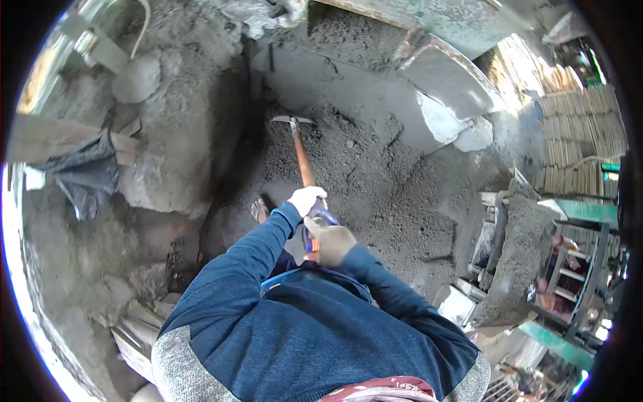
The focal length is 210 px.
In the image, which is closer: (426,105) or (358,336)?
(358,336)

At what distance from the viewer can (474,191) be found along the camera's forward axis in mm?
1267

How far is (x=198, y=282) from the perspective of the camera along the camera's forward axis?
0.277 meters

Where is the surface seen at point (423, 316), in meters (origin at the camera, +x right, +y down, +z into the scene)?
(0.207, 0.225, 0.326)

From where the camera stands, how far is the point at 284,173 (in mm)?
1286

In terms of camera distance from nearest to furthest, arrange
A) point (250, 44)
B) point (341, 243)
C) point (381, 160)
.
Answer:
point (341, 243) → point (250, 44) → point (381, 160)

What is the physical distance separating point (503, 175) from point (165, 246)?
2682mm

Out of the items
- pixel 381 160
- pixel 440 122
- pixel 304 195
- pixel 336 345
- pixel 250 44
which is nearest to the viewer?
pixel 336 345

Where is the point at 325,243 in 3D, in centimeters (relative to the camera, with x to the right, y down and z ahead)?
(1.5, 9.4, 47.4)

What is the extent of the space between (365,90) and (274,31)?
0.523 m

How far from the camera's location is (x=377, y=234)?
1.394 meters

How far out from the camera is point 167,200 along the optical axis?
28.91 inches

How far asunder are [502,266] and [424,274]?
828mm

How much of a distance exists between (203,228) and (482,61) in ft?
8.945

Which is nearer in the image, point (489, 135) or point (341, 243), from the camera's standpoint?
point (341, 243)

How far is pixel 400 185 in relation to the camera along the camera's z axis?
132.5 centimetres

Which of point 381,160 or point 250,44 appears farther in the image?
point 381,160

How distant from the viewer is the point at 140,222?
0.886 meters

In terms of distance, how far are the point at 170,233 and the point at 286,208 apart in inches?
39.16

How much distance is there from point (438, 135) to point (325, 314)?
3.734ft

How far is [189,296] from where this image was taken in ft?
0.768

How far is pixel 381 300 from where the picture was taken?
1.396ft

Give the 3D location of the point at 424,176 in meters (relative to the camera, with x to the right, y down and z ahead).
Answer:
(0.785, -0.194, 1.384)
